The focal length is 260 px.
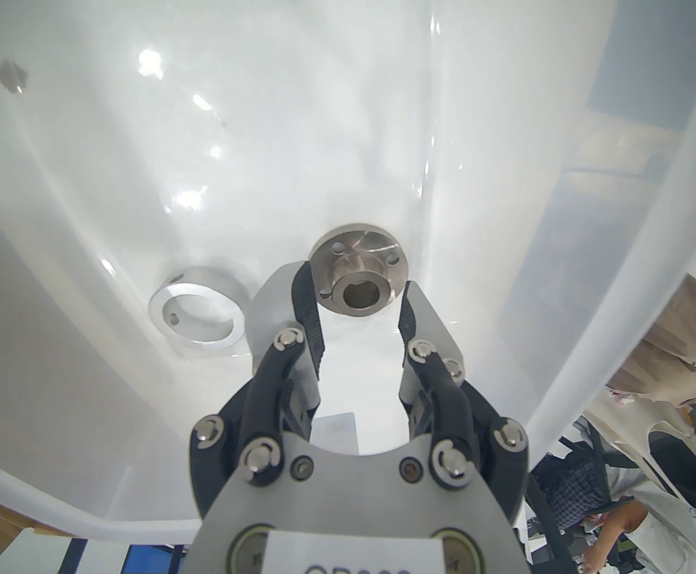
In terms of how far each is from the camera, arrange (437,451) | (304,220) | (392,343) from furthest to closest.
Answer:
(392,343) > (304,220) > (437,451)

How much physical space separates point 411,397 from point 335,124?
11.3 cm

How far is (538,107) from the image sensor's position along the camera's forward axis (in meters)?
0.110

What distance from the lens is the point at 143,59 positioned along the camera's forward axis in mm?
88

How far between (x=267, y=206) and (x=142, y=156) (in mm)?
56

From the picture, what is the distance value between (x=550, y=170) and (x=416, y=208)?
0.071m

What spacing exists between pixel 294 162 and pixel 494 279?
139 millimetres

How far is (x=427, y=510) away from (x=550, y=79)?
163 mm

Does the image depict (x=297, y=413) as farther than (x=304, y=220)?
No

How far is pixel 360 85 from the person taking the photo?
102mm

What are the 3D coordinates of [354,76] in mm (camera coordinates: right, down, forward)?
(2, -84, 100)

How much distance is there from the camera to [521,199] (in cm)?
13.6

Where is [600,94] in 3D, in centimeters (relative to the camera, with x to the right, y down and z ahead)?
(11.7, -9.0, 10.7)

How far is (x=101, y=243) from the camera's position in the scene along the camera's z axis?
0.126m

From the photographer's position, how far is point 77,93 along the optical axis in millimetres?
90

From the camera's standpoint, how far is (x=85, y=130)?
9.8cm

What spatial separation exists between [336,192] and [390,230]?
36 mm

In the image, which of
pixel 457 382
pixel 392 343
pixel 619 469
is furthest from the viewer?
pixel 619 469

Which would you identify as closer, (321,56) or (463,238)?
(321,56)

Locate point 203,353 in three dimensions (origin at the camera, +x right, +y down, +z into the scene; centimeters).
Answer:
(-10.1, 4.5, 18.0)

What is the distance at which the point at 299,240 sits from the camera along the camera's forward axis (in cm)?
14.0

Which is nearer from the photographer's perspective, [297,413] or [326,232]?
[297,413]

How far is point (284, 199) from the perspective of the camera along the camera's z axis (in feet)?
0.413
